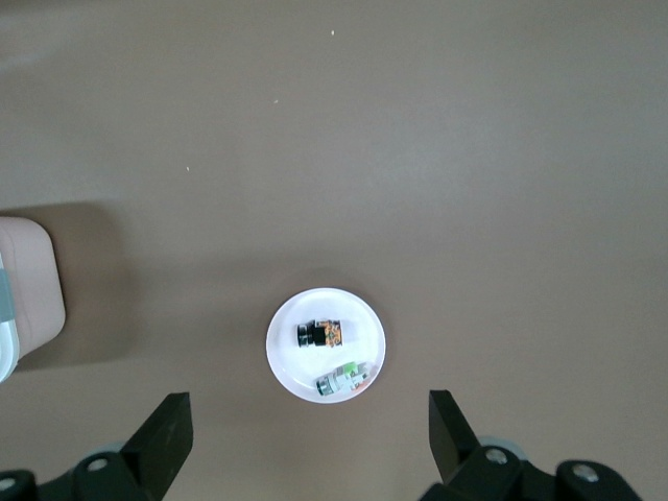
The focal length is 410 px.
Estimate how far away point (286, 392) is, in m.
0.652
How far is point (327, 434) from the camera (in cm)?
65.9
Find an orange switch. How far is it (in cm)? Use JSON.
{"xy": [320, 333], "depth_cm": 60.8}
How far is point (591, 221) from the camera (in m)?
0.613
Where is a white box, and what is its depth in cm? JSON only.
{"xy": [27, 283], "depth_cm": 54.6}
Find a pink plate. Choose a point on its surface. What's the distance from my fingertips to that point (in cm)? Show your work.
Where the fingertips would meet: at (309, 399), depth ≈ 16.4 cm
Pink plate: at (292, 359), depth ≈ 64.0 cm
Ahead = object depth - fingertip depth = 64.0 - 16.4 = 47.6 cm
Right of the fingertips ≈ -5.8 cm
Down from the fingertips ≈ 11.1 cm
Distance = sqrt(ahead^2 + right^2 + down^2) = sqrt(47.6^2 + (-5.8)^2 + 11.1^2) = 49.2 cm
